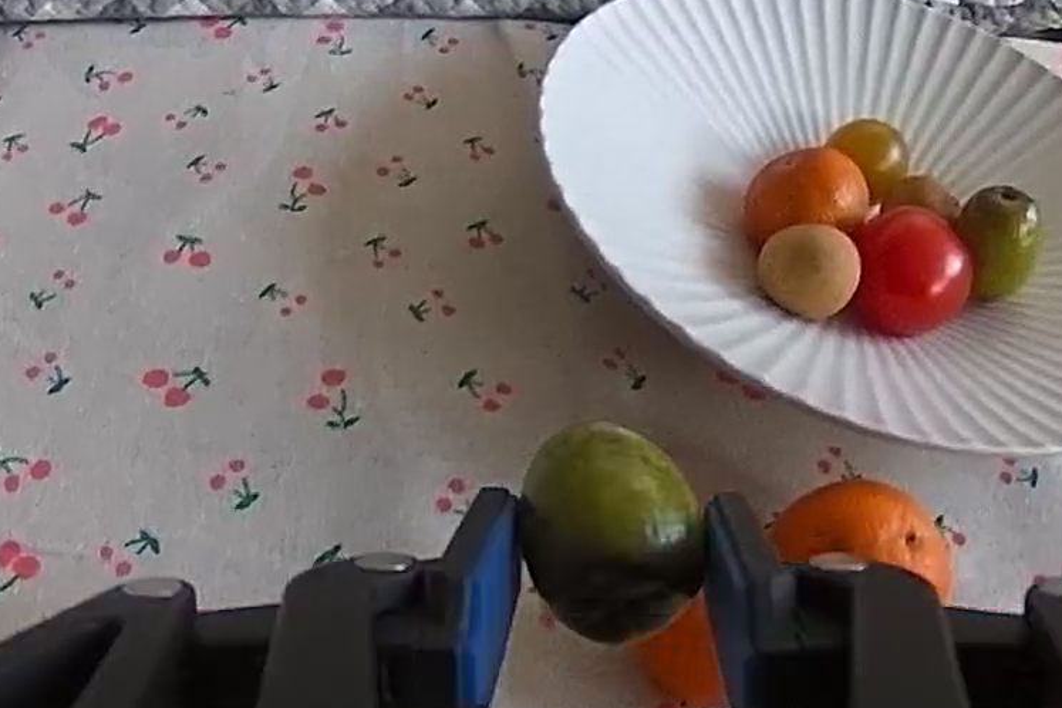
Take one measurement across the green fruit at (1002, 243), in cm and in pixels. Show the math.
Physical size: about 3.2 cm
Edge pixels: (987, 187), (1016, 290)
Apparent size = sqrt((1016 - 987)^2 + (290 - 187)^2) = 107 px
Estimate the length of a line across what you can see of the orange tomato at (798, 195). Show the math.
Physical size: about 3.8 cm
Edge pixels: (742, 207), (866, 182)
Apparent size = sqrt((866 - 742)^2 + (207 - 182)^2) = 126 px
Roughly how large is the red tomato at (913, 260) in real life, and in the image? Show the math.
Physical size: about 3.7 cm
Edge pixels: (910, 335), (916, 207)
Apparent size = sqrt((916 - 910)^2 + (335 - 207)^2) = 128 px
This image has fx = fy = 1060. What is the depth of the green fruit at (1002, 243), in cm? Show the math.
Depth = focal length * physical size / apparent size = 1060 * 3.2 / 107 = 31.7 cm
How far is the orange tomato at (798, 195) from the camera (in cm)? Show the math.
Depth = focal length * physical size / apparent size = 1060 * 3.8 / 126 = 32.0 cm
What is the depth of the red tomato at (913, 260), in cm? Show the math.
Depth = focal length * physical size / apparent size = 1060 * 3.7 / 128 = 30.6 cm
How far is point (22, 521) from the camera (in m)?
0.217
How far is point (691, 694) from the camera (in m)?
0.210
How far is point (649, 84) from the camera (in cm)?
33.4
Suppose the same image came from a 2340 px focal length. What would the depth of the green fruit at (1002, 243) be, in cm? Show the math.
Depth = focal length * physical size / apparent size = 2340 * 3.2 / 107 = 70.0 cm
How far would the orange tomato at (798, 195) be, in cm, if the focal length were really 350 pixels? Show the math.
Depth = focal length * physical size / apparent size = 350 * 3.8 / 126 = 10.6 cm
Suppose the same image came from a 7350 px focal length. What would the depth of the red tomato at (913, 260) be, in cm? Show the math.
Depth = focal length * physical size / apparent size = 7350 * 3.7 / 128 = 212.5 cm
